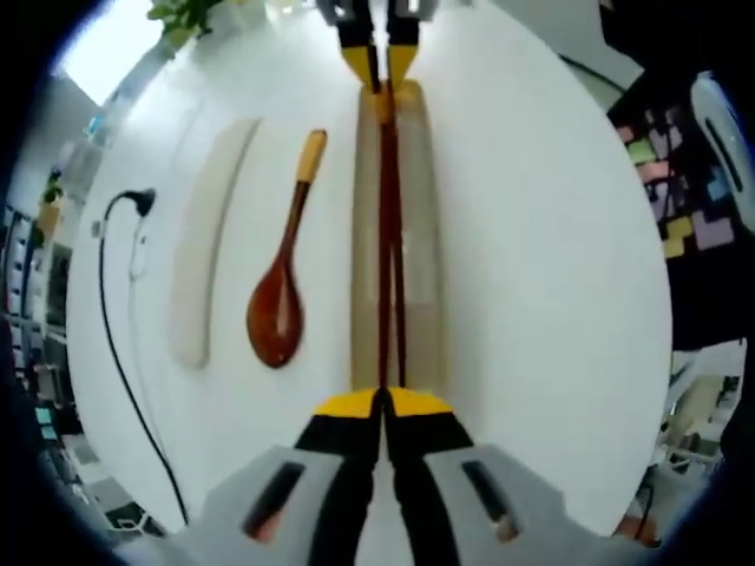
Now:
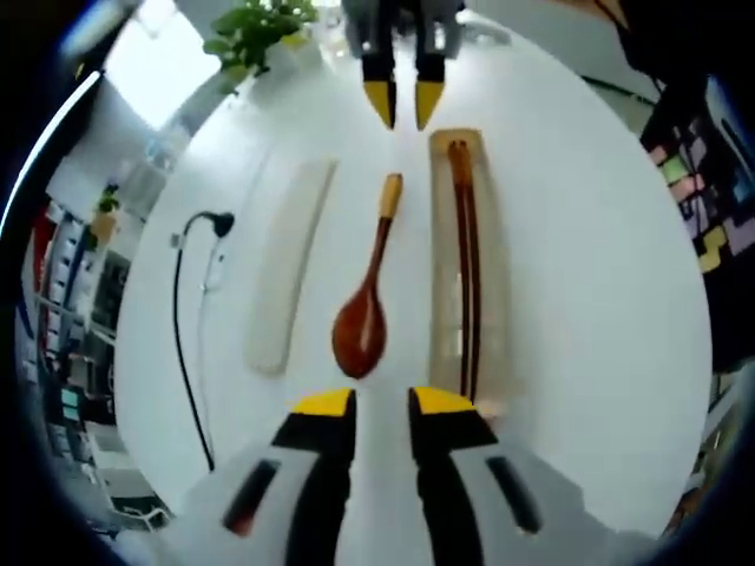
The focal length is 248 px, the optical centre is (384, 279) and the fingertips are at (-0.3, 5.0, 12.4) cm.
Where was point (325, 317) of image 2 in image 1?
[241, 301]
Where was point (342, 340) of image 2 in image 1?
[258, 326]
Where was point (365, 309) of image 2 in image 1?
[279, 290]
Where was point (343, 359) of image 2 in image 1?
[261, 347]
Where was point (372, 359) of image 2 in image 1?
[290, 345]
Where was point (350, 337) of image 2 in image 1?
[267, 323]
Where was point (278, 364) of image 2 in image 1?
[201, 357]
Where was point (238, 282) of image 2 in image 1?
[159, 266]
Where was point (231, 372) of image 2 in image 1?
[163, 368]
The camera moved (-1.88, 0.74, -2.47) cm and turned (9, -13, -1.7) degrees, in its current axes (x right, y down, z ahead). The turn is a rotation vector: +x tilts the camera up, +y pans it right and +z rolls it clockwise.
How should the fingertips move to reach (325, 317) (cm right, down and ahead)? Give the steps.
In image 1: (241, 301)
Lens distortion: too large to triangulate
Depth: about 19.3 cm
Right of the camera: about -4.8 cm
Down from the camera: about 3.1 cm
From the fingertips = (right, down, depth) - fingertips = (-4.8, 3.1, 19.3) - (-0.3, 5.0, 12.4) = (-4.5, -1.9, 6.9) cm
Between the fingers? no
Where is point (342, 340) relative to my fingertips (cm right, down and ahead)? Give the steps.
In image 1: (258, 326)
Lens distortion: too large to triangulate
Depth: about 17.0 cm
Right of the camera: about -3.0 cm
Down from the camera: about 4.3 cm
From the fingertips = (right, down, depth) - fingertips = (-3.0, 4.3, 17.0) - (-0.3, 5.0, 12.4) = (-2.7, -0.7, 4.6) cm
Between the fingers? no
